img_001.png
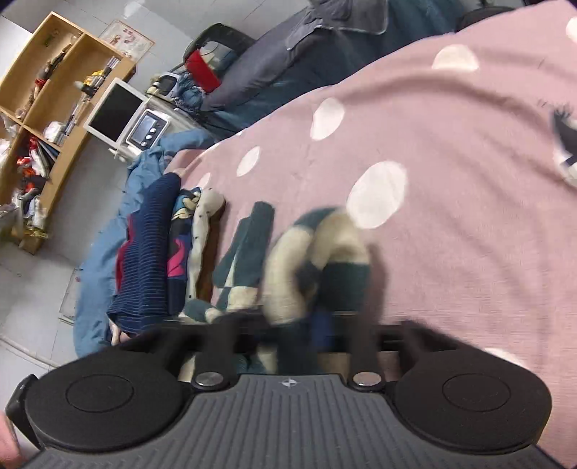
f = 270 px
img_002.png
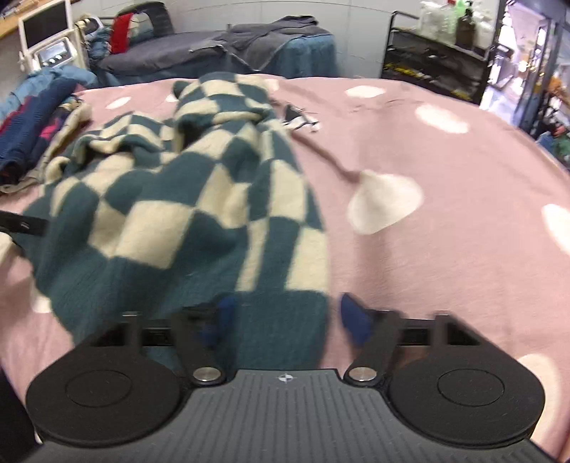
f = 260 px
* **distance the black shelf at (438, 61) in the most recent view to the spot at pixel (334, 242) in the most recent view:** 811 millimetres.
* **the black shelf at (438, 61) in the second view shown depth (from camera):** 593 millimetres.
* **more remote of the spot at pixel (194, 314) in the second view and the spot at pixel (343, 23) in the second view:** The spot at pixel (343, 23) in the second view.
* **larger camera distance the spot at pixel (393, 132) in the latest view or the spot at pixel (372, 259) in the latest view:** The spot at pixel (393, 132) in the latest view.
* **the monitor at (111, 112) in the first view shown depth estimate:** 1176 millimetres.
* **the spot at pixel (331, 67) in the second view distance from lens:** 1057 millimetres.
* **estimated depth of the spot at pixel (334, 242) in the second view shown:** 177 millimetres.
